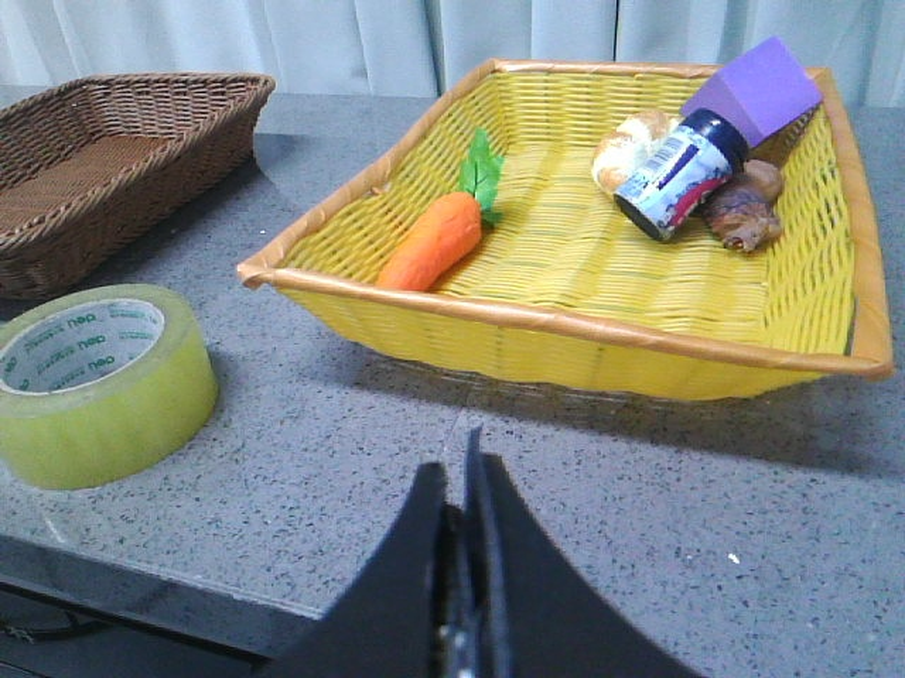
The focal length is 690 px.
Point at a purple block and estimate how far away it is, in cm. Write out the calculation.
Pixel: (761, 91)
Endpoints: (725, 65), (773, 133)
Size in pixels = √((773 - 725)² + (133 - 65)²) = 83 px
True size ≈ 5.9 cm
Depth = focal length × true size / size in pixels = 690 × 5.9 / 83 = 49.0 cm
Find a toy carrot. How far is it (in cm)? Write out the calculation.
Pixel: (444, 233)
Endpoints: (428, 206), (479, 241)
Size in pixels = √((479 - 428)² + (241 - 206)²) = 62 px
True size ≈ 4.2 cm
Depth = focal length × true size / size in pixels = 690 × 4.2 / 62 = 46.7 cm
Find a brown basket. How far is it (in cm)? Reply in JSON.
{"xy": [105, 151], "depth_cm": 69.1}
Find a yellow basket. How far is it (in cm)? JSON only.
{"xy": [567, 297], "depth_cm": 42.7}
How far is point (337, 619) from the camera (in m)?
0.071
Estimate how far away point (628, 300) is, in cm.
42.2
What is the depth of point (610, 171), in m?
0.501
